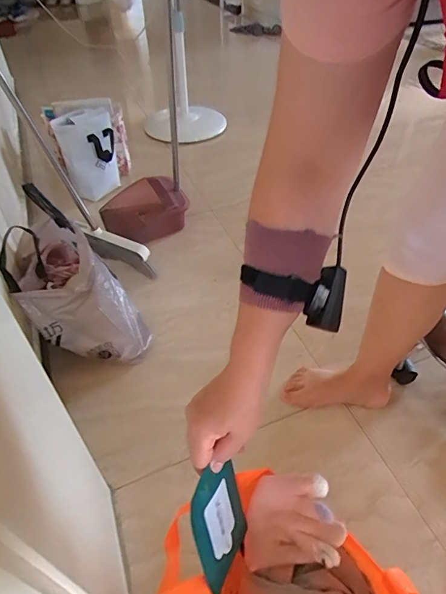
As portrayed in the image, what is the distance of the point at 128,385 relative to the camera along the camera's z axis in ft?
3.113

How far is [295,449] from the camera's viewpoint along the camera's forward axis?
0.829m

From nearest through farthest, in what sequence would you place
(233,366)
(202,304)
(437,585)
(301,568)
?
1. (233,366)
2. (301,568)
3. (437,585)
4. (202,304)

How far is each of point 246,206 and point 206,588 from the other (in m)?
1.156

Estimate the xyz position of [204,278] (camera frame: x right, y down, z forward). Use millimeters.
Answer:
(-51, -55, 1160)

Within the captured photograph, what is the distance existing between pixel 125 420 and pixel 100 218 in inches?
27.71

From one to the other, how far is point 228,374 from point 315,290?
0.126 meters

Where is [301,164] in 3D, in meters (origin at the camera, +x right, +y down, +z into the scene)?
(0.070, -0.118, 0.356)

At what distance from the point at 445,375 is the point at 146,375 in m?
0.677

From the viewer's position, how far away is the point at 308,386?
35.19 inches

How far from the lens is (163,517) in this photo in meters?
0.768

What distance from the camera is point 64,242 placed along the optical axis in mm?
1021

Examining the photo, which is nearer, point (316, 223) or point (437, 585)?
point (316, 223)

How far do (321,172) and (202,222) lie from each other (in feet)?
3.278

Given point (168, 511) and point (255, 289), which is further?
point (168, 511)

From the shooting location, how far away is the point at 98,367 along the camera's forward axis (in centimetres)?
96.3

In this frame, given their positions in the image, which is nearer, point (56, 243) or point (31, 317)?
point (31, 317)

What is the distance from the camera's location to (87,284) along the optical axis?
2.674ft

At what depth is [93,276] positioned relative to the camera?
82.5cm

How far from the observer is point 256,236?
0.416 metres

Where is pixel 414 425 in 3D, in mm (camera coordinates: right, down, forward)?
(398, 265, 864)

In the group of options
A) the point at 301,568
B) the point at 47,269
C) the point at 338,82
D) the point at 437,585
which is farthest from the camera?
the point at 47,269

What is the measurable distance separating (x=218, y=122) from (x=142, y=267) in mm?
938
